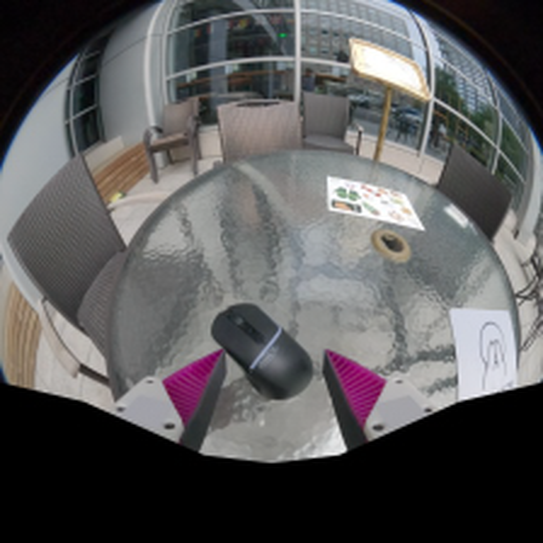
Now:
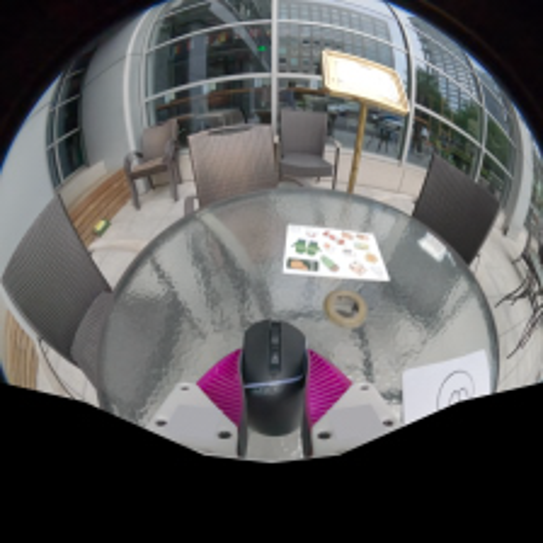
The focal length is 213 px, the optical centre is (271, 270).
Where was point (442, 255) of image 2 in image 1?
[465, 224]
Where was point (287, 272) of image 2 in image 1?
[333, 210]
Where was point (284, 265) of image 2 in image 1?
[329, 204]
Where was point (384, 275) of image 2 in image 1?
[419, 225]
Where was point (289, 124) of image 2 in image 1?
[313, 106]
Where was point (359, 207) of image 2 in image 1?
[387, 174]
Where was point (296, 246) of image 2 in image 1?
[338, 192]
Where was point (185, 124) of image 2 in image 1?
[206, 103]
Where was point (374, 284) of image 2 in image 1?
[413, 231]
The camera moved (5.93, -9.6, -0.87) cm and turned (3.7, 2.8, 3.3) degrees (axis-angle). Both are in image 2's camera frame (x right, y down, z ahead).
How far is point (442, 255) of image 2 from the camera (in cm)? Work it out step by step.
Match in image 1: (465, 224)
Lens distortion: too large to triangulate
Estimated depth ≈ 43.7 cm
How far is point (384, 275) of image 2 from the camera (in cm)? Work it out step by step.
Match in image 1: (419, 225)
Lens distortion: too large to triangulate
Estimated depth ≈ 38.9 cm
